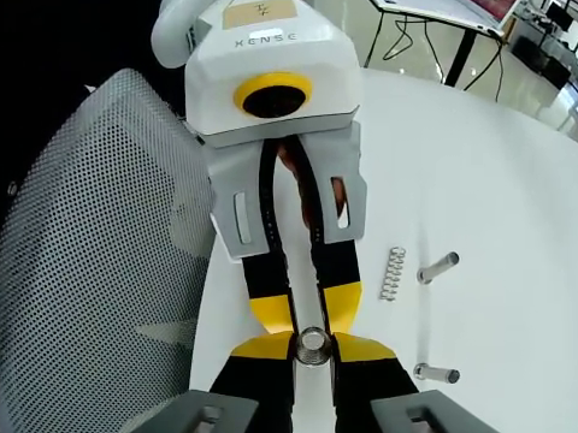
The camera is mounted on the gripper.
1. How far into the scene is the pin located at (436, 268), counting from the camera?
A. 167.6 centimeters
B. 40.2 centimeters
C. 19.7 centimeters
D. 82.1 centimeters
C
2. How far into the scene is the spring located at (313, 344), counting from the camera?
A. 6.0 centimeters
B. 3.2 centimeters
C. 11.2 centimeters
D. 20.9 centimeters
C
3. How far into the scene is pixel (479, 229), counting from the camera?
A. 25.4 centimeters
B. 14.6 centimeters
A
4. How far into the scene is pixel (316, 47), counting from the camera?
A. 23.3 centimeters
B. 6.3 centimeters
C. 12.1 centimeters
B
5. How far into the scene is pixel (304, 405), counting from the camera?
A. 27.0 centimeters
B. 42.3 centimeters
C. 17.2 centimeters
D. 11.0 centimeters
C
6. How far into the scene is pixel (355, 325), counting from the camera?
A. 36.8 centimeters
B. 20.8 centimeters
B
